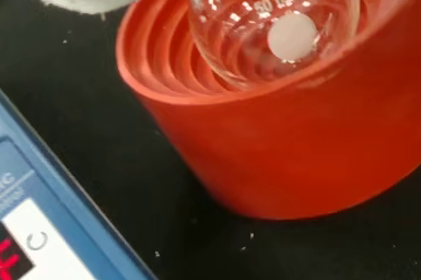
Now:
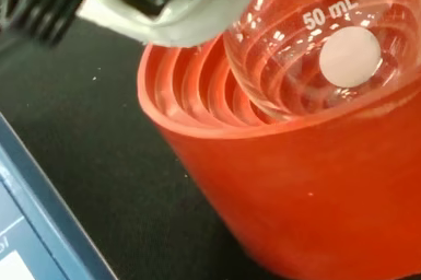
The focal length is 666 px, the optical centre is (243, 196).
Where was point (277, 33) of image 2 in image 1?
[233, 15]
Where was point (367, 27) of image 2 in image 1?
[307, 10]
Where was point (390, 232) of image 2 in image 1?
[325, 176]
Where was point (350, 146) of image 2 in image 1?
[291, 109]
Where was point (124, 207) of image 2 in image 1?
[103, 160]
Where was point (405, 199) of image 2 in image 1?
[335, 150]
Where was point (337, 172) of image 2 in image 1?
[282, 130]
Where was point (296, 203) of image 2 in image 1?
[251, 155]
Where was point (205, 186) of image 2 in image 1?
[176, 142]
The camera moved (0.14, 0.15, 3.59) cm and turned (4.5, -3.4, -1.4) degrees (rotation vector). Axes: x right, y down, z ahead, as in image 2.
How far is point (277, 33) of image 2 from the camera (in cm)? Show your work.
Same point in image 1: (233, 15)
Lens distortion: small
Corrected for the turn = (233, 15) rotated by (-4.5, 3.4, 1.4) degrees = (276, 70)
Disparity in y = 70 − 33 = 37 px
Pixels from centre = 70 − 196 = -126 px
Depth = (focal length × move down − pixels from centre × move ahead) ÷ disparity = (666 × 0.15 − (-126) × 3.59) ÷ 37 = (99.9 − (-452.34)) ÷ 37 = 552.24 ÷ 37 = 14.9 cm
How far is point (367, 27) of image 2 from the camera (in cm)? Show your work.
Same point in image 1: (307, 10)
Lens distortion: small
Corrected for the turn = (307, 10) rotated by (-4.5, 3.4, 1.4) degrees = (349, 66)
Disparity in y = 66 − 27 = 39 px
Pixels from centre = 66 − 196 = -130 px
Depth = (focal length × move down − pixels from centre × move ahead) ÷ disparity = (666 × 0.15 − (-130) × 3.59) ÷ 39 = (99.9 − (-466.7)) ÷ 39 = 566.6 ÷ 39 = 14.5 cm
